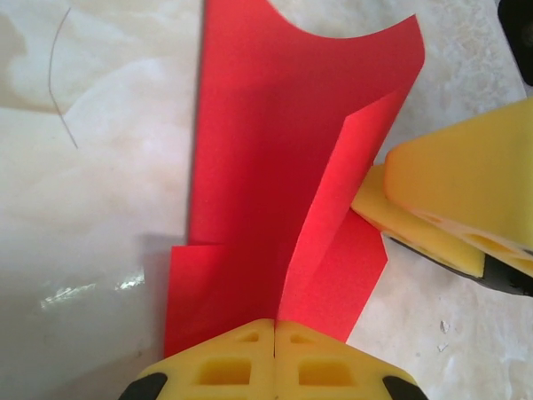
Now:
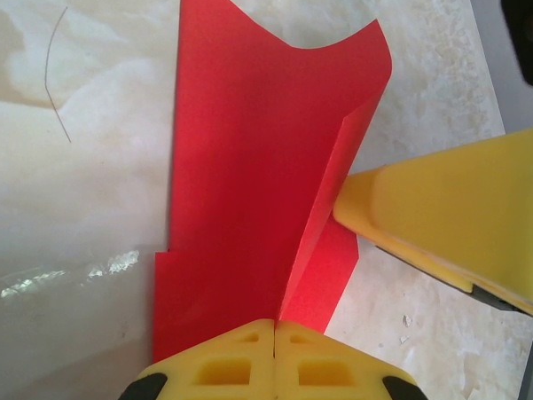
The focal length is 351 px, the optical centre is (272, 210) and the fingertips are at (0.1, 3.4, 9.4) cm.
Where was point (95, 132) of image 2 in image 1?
[103, 137]
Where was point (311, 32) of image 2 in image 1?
[328, 28]
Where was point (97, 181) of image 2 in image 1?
[106, 188]
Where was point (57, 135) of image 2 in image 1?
[62, 141]
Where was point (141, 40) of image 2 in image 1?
[149, 39]
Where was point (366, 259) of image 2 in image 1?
[397, 261]
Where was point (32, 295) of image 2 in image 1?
[40, 313]
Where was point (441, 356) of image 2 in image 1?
[483, 363]
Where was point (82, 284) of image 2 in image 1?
[94, 299]
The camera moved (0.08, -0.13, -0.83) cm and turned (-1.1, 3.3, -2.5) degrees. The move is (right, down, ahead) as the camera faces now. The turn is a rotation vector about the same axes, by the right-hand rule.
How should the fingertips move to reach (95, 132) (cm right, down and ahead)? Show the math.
In image 1: (103, 137)
Lens distortion: small
With the camera's turn undone = (103, 137) rotated by (1.1, -3.3, 2.5) degrees = (80, 120)
Shift in x = 80 − 95 = -15 px
Pixels from centre = 80 − 272 = -192 px
Depth = (focal length × move right − pixels from centre × move ahead) ÷ shift = (351 × 0.08 − (-192) × (-0.83)) ÷ (-15) = (28.08 − 159.36) ÷ (-15) = -131.28 ÷ (-15) = 8.8 cm
Right of the camera = (x − centre x) × depth ÷ focal length = (95 − 272) × 8.8 ÷ 351 = -4.4 cm
Down from the camera = (y − centre y) × depth ÷ focal length = (132 − 210) × 8.8 ÷ 351 = -2.0 cm
From the fingertips = (right, down, depth) − fingertips = (-4.4, -2.0, 8.8) − (0.1, 3.4, 9.4) = (-4.5, -5.4, -0.6) cm
Between the fingers? no
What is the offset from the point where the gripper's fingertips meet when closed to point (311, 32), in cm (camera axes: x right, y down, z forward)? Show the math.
In image 1: (328, 28)
Lens distortion: small
With the camera's turn undone = (328, 28) rotated by (1.1, -3.3, 2.5) degrees = (316, 23)
Shift in y = 23 − 32 = -9 px, too small to triangulate
Estimated depth ≈ 17.5 cm
Right of the camera = (x − centre x) × depth ÷ focal length = (311 − 272) × 17.5 ÷ 351 = 1.9 cm
Down from the camera = (y − centre y) × depth ÷ focal length = (32 − 210) × 17.5 ÷ 351 = -8.9 cm
From the fingertips = (right, down, depth) − fingertips = (1.9, -8.9, 17.5) − (0.1, 3.4, 9.4) = (1.8, -12.3, 8.1) cm
Between the fingers? no
